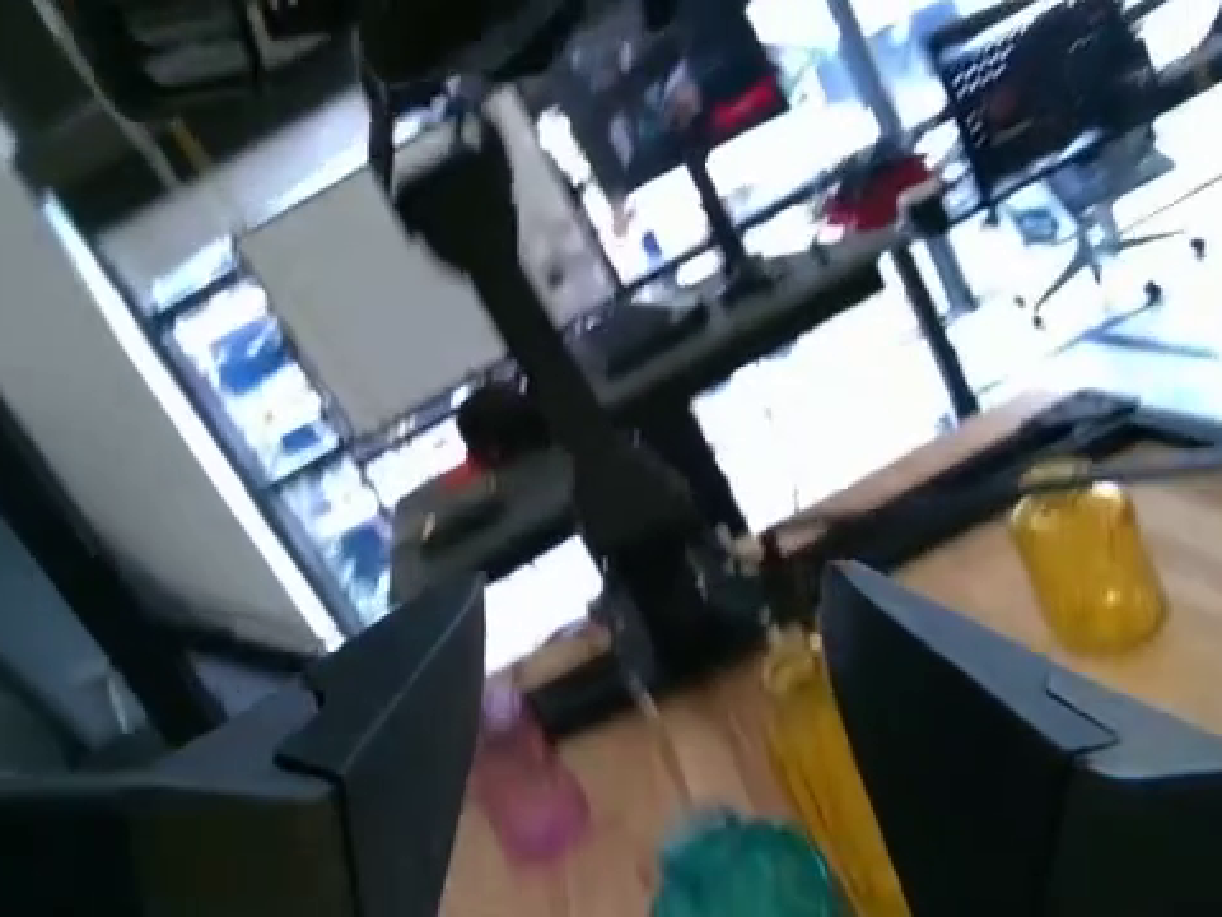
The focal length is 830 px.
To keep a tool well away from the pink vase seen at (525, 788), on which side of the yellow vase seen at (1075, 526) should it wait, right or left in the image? right
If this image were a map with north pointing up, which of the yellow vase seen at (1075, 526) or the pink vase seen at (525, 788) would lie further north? the yellow vase
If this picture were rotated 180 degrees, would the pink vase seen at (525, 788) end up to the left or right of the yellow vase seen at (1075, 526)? right
